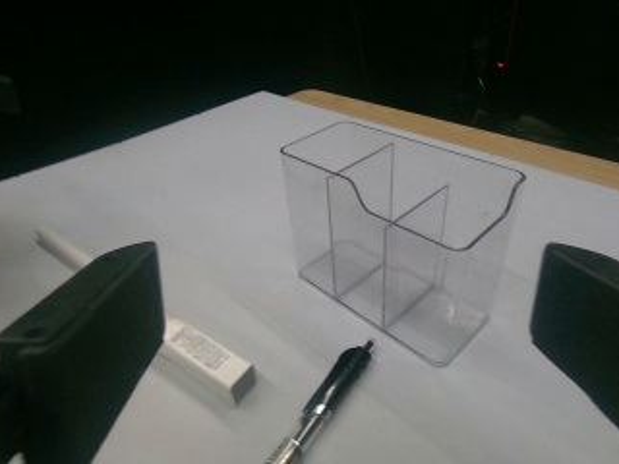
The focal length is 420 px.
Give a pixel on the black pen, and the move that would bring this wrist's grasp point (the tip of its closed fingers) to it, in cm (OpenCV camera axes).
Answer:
(325, 401), offset (0.2, 8.2, 10.7)

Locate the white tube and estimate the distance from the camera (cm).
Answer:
(207, 358), 23.2 cm

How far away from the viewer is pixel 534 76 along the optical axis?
1.925 metres

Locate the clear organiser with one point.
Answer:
(399, 236)

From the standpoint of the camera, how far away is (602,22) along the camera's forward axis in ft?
5.147

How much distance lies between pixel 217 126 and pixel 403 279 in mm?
438

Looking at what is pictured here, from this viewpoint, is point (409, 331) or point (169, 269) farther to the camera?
point (169, 269)

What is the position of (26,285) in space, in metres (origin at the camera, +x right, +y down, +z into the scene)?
(-0.225, 0.042, 0.327)

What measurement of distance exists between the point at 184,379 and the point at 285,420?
0.218 feet

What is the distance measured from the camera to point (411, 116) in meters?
0.615

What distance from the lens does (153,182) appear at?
45.9cm

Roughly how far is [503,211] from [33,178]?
50.6 cm

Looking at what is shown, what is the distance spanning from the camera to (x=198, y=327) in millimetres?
279

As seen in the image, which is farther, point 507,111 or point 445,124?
point 507,111

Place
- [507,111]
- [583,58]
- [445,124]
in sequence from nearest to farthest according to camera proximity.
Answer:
[445,124], [583,58], [507,111]

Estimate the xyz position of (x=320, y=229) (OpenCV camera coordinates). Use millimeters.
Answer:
(6, -2, 264)

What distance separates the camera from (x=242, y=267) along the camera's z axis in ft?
1.076

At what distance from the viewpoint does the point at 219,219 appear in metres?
0.389

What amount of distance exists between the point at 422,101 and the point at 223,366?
6.025 ft

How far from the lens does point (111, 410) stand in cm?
6.9
